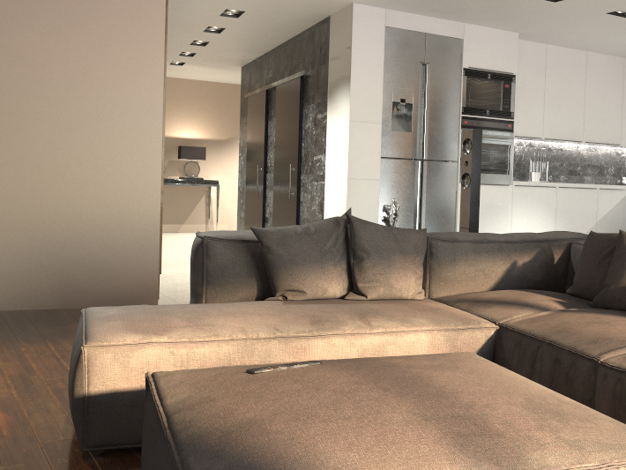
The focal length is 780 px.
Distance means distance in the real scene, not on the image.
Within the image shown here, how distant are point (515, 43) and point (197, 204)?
277 inches

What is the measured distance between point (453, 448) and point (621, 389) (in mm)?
1007

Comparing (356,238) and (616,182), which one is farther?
(616,182)

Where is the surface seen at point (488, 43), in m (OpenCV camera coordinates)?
(1.71, -1.88, 7.41)

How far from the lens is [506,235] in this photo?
398 cm

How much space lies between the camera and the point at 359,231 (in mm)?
3437

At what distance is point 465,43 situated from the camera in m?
7.29

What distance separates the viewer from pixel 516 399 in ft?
6.10

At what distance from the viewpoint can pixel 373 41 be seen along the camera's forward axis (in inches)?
270

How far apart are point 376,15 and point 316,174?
170cm

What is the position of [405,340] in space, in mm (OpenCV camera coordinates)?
(352, 405, 2966)

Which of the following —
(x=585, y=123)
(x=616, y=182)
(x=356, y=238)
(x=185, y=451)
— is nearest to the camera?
(x=185, y=451)

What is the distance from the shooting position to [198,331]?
9.28 feet

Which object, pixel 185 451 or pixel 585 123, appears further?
pixel 585 123

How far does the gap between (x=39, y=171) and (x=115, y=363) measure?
3161 millimetres

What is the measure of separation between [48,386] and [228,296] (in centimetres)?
87

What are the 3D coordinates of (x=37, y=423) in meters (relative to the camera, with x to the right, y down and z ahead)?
(-1.01, 0.70, 3.09)

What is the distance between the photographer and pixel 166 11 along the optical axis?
19.4 feet

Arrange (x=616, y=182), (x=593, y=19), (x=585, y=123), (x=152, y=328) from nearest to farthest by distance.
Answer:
(x=152, y=328) → (x=593, y=19) → (x=585, y=123) → (x=616, y=182)

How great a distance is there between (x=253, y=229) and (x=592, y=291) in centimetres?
155

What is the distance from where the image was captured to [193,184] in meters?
12.7

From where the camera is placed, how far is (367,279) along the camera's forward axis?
3.39 meters

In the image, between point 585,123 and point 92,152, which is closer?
point 92,152
